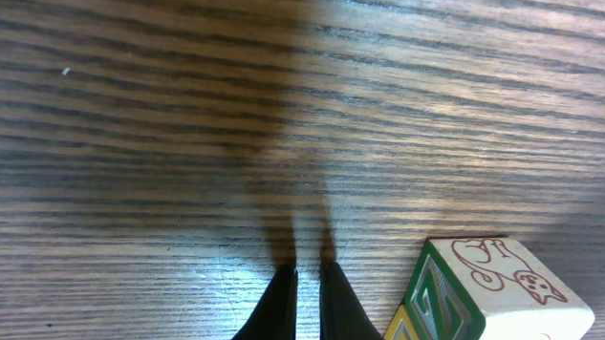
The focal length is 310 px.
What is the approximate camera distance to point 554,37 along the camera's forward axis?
70mm

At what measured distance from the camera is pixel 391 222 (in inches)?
3.57

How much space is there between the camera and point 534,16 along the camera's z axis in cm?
6.7

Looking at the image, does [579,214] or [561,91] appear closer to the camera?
[561,91]

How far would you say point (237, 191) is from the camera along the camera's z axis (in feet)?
0.26

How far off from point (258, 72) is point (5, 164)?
5.9cm

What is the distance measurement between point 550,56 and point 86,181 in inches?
4.45

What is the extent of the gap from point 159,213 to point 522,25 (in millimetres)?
96

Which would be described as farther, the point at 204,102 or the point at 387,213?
the point at 387,213

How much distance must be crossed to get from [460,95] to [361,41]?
1.12 inches

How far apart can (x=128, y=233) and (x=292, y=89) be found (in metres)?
0.06

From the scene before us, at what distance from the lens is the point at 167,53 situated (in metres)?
0.06

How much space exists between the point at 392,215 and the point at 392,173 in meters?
0.01

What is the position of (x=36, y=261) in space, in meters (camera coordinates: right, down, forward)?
(-0.070, 0.024, 0.081)

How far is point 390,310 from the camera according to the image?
0.11m

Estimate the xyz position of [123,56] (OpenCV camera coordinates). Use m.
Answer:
(-0.035, -0.022, 0.061)

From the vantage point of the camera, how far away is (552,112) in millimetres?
80

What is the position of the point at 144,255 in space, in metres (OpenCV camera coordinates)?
(-0.043, 0.024, 0.085)

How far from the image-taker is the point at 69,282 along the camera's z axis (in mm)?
86

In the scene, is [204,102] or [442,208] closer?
[204,102]

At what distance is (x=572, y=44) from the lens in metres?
0.07
